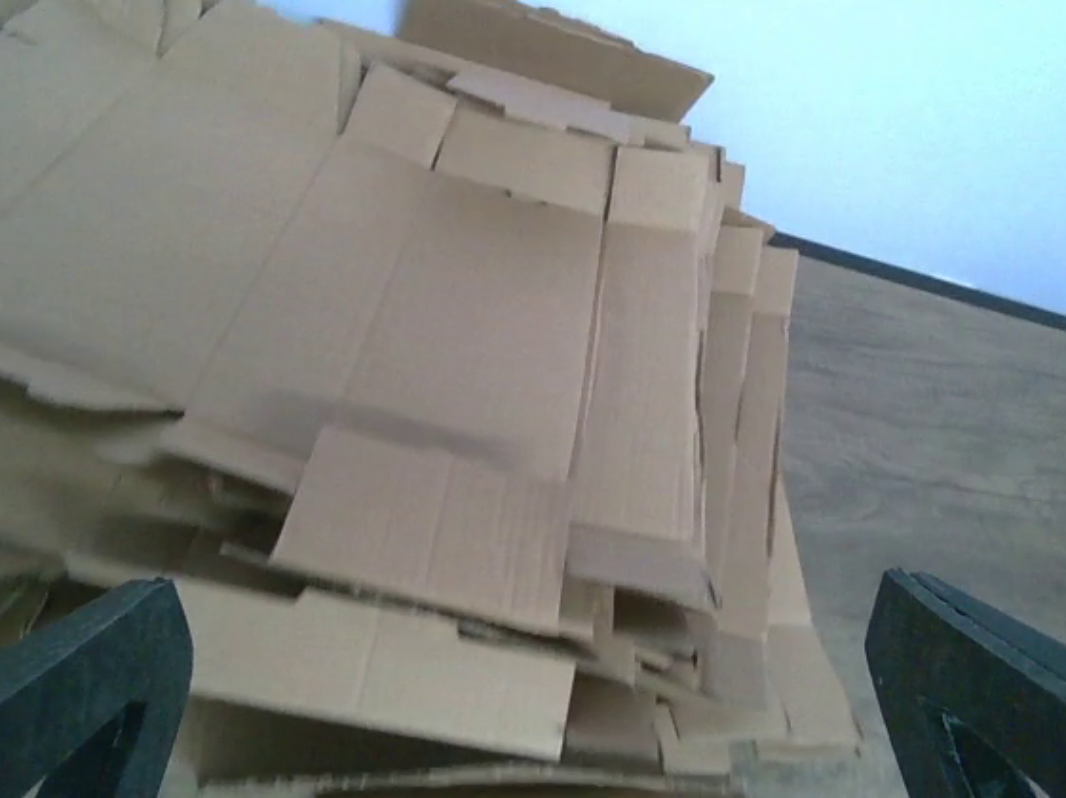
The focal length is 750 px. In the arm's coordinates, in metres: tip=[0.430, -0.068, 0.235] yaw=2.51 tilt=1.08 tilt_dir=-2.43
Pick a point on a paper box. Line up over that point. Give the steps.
Paper box: pixel (422, 304)
Going straight down, the gripper lands at: (301, 764)
Offset right in the image: about 0.020 m
Offset up in the image: about 0.173 m
Image right, in the arm's axes = (cos(yaw), sin(yaw)) = (cos(2.51), sin(2.51)) = (-0.807, 0.590)
Image up, in the arm's axes = (-sin(yaw), cos(yaw)) = (-0.590, -0.807)
Move = offset right * image right + offset up * image up = 0.020 * (-0.807, 0.590) + 0.173 * (-0.590, -0.807) = (-0.118, -0.128) m
New position = tip + move = (0.430, -0.068) + (-0.118, -0.128) = (0.312, -0.196) m
Distance to move = sqrt((-0.118)^2 + (-0.128)^2) = 0.174 m
Lined up to begin with (within 0.02 m)? 0.174 >= 0.02, so no
